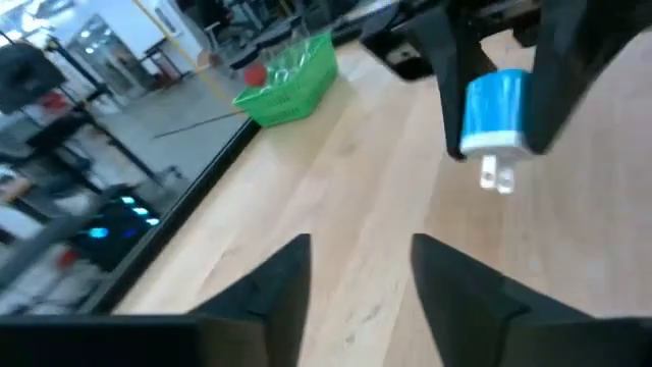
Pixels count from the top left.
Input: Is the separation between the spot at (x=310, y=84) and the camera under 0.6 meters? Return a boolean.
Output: True
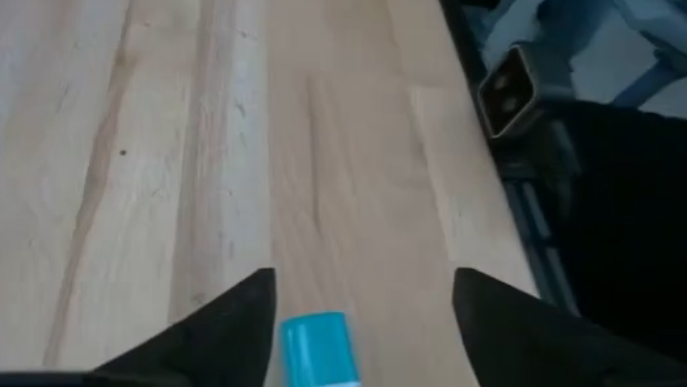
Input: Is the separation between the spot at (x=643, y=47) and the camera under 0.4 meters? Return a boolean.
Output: False
